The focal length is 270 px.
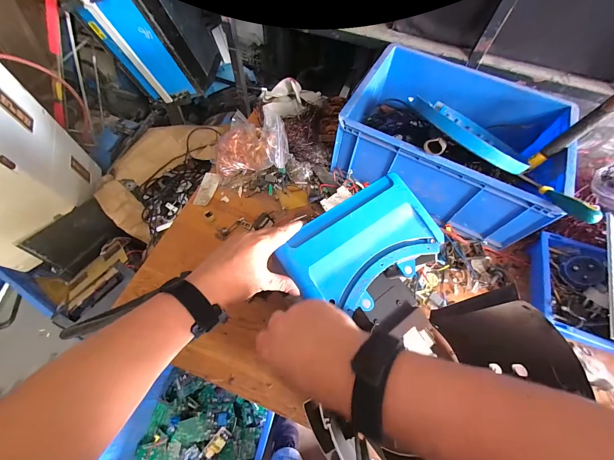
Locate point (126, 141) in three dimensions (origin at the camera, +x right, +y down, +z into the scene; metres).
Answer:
(-0.773, -0.379, 1.165)

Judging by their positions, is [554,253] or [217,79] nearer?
[554,253]

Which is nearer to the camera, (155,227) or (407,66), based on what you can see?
(407,66)

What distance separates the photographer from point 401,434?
17.4 cm

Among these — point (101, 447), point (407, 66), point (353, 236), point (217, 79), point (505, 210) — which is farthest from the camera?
point (217, 79)

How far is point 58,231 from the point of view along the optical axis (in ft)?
2.99

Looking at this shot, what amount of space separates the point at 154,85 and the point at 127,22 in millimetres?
191

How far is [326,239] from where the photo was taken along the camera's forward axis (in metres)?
0.36

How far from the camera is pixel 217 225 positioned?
664mm

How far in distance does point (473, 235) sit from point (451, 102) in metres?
0.38

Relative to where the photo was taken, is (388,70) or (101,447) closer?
(101,447)

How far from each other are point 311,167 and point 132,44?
749 millimetres

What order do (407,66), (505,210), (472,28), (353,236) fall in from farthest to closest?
(407,66), (472,28), (505,210), (353,236)

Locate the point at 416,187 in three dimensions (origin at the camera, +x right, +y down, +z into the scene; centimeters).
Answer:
(26.0, -10.1, 64.4)

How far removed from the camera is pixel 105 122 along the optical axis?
127.6 cm

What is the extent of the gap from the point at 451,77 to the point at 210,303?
2.675 ft

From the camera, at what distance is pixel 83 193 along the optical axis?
0.97 metres

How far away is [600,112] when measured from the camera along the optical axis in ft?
1.66

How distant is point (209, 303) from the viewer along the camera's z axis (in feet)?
0.93

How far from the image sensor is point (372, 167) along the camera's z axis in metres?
0.64

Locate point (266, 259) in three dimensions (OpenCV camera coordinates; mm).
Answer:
(-48, 36, 327)

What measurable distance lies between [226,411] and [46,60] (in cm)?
148.5

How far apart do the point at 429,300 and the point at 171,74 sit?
1.13 meters
